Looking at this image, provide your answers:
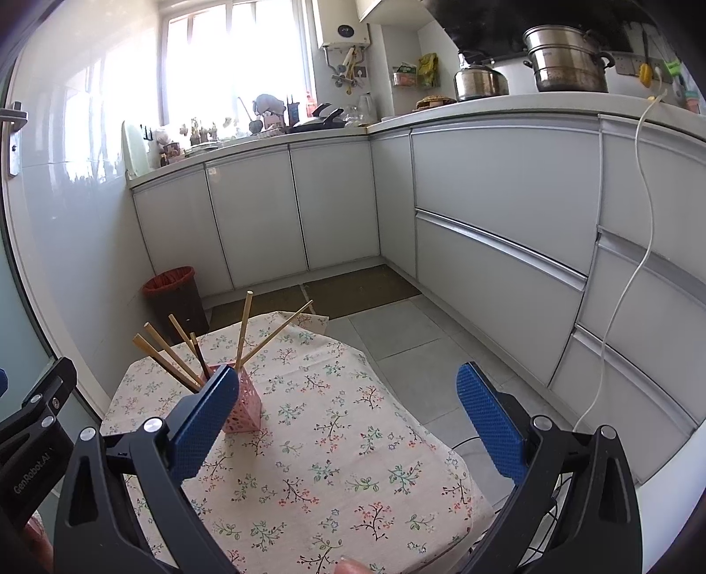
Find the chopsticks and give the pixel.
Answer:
(243,331)

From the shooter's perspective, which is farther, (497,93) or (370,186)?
(370,186)

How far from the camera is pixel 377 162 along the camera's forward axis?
1.20 meters

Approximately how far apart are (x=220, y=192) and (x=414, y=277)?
96.4cm

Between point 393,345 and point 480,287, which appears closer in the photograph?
point 480,287

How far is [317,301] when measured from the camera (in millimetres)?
1287

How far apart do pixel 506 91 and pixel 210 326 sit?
1.63 meters

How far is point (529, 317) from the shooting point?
0.59 metres

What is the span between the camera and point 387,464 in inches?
12.67

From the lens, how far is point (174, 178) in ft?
3.20

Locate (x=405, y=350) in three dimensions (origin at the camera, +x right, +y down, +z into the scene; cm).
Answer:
(19.4, 20.2, 91.0)

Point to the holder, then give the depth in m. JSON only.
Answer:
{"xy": [245, 409], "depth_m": 0.362}

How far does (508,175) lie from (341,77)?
149.6 centimetres

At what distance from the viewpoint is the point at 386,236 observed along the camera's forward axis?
4.457 feet

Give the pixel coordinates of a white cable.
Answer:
[649,243]

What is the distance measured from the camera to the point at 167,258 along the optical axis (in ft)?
3.67

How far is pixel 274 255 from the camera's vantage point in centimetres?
131.1

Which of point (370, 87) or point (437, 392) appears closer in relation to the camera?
point (437, 392)

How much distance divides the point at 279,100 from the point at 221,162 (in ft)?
2.04

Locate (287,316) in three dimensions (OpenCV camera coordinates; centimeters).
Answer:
(-16.6, 6.5, 72.1)
